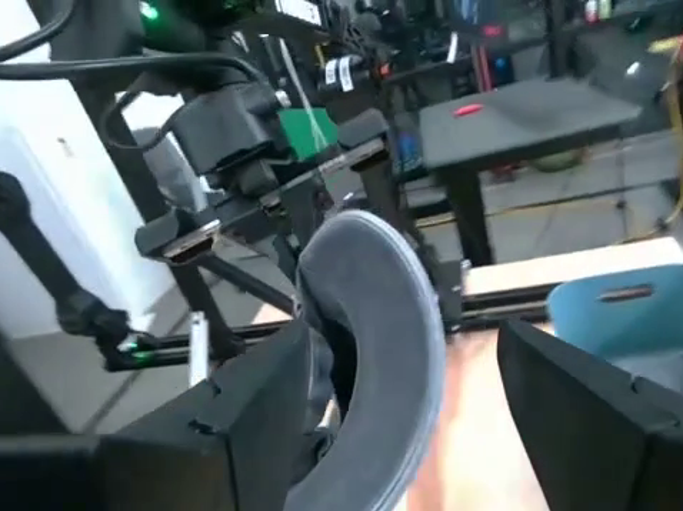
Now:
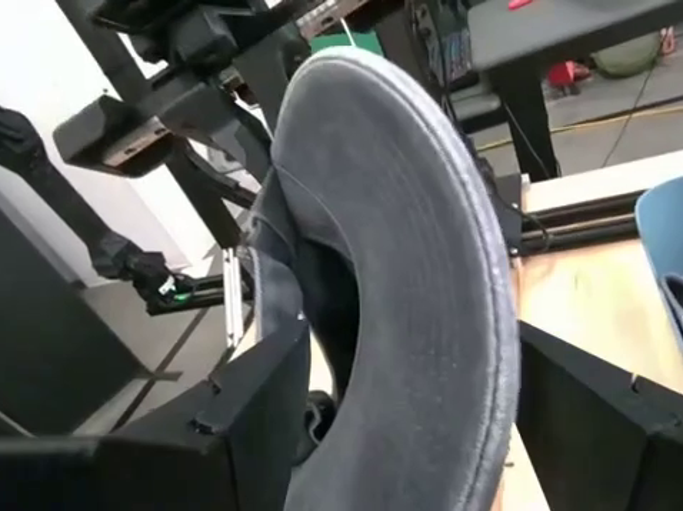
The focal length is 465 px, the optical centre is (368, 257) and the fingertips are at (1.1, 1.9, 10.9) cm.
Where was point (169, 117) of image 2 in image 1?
[226, 229]
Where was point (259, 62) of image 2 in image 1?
[297, 197]
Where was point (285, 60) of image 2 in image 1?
[312, 196]
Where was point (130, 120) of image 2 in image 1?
[188, 227]
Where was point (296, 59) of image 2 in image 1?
[319, 194]
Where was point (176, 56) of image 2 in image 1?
[236, 189]
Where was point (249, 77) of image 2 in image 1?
[288, 206]
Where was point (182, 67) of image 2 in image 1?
[237, 195]
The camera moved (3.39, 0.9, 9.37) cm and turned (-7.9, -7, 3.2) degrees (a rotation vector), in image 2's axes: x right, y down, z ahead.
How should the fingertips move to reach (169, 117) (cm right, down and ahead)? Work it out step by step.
Same point in image 1: (226, 229)
Lens distortion: small
Without the rotation = (226, 229) rotated by (7.9, 7, -3.2) degrees = (281, 172)
Shift in x = 281 − 169 = 112 px
Pixels from centre = 281 − 368 = -87 px
Depth = (focal length × move right − pixels from centre × move ahead) ÷ shift = (465 × 3.39 − (-87) × 9.37) ÷ 112 = (1576.35 − (-815.19)) ÷ 112 = 2391.54 ÷ 112 = 21.4 cm
Right of the camera ≈ -9.3 cm
Down from the camera ≈ -6.5 cm
From the fingertips = (right, down, depth) − fingertips = (-9.3, -6.5, 21.4) − (1.1, 1.9, 10.9) = (-10.4, -8.4, 10.5) cm
Would the fingertips close on that exact spot? no
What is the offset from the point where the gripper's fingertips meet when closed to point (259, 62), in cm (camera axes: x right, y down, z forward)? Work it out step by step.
Same point in image 1: (297, 197)
Lens distortion: small
Without the rotation = (297, 197) rotated by (7.9, 7, -3.2) degrees = (348, 134)
Shift in x = 348 − 259 = 89 px
Pixels from centre = 348 − 368 = -20 px
Depth = (focal length × move right − pixels from centre × move ahead) ÷ shift = (465 × 3.39 − (-20) × 9.37) ÷ 89 = (1576.35 − (-187.4)) ÷ 89 = 1763.75 ÷ 89 = 19.8 cm
Right of the camera = (x − centre x) × depth ÷ focal length = (259 − 368) × 19.8 ÷ 465 = -4.6 cm
Down from the camera = (y − centre y) × depth ÷ focal length = (62 − 257) × 19.8 ÷ 465 = -8.3 cm
From the fingertips = (right, down, depth) − fingertips = (-4.6, -8.3, 19.8) − (1.1, 1.9, 10.9) = (-5.7, -10.2, 8.9) cm
Would the fingertips close on that exact spot? no
